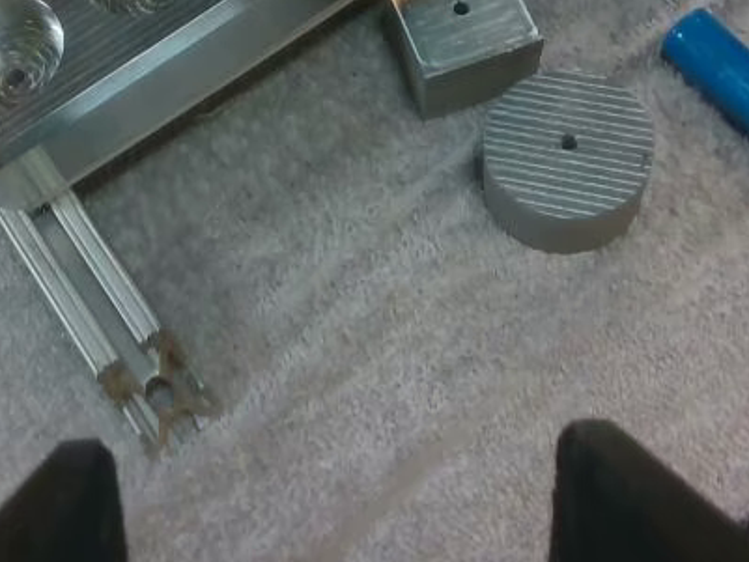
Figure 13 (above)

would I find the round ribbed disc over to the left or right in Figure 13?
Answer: right
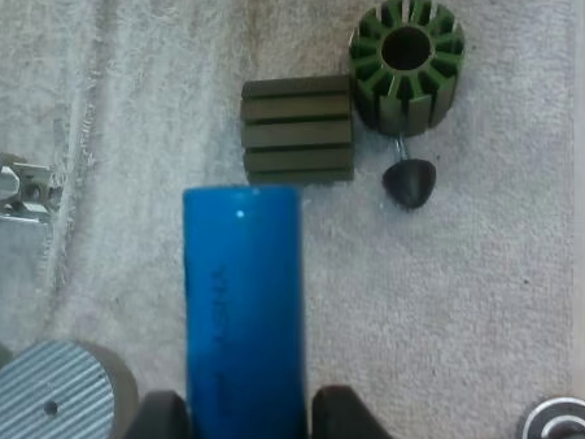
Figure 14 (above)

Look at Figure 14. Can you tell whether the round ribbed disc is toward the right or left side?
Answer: left
